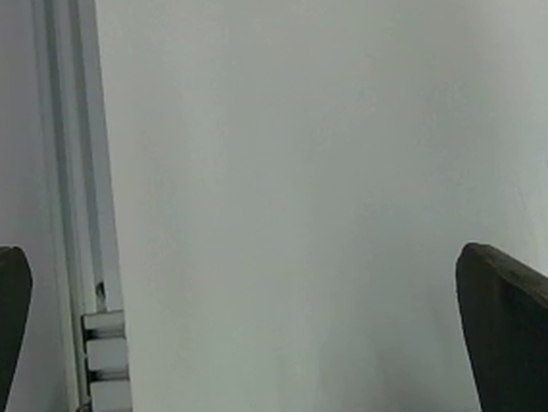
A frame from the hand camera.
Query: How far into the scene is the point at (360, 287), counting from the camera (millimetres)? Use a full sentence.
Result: Seen from the camera, the point at (360, 287) lies at a depth of 479 mm.
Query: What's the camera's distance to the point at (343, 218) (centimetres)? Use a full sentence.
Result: Relative to the camera, the point at (343, 218) sits at a depth of 48.4 cm.
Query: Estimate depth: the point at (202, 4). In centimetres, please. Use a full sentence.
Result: The point at (202, 4) sits 52.1 cm from the camera.
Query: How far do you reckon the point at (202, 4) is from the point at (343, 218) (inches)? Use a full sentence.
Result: The actual distance between the point at (202, 4) and the point at (343, 218) is close to 7.1 in.
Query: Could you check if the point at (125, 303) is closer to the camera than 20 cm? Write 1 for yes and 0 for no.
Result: 0
